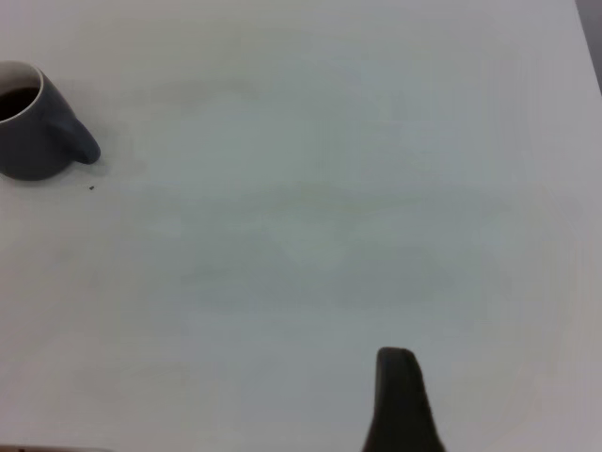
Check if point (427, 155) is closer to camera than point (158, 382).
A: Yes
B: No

B: No

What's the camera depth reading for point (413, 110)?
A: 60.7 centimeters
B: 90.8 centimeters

A: 60.7 centimeters

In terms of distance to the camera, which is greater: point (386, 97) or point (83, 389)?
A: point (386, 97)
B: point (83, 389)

A: point (386, 97)

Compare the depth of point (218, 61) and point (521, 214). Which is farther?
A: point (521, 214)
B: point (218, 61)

B: point (218, 61)

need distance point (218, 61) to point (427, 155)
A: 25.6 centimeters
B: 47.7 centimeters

A: 25.6 centimeters

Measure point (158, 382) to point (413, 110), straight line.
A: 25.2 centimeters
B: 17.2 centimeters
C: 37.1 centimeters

C: 37.1 centimeters

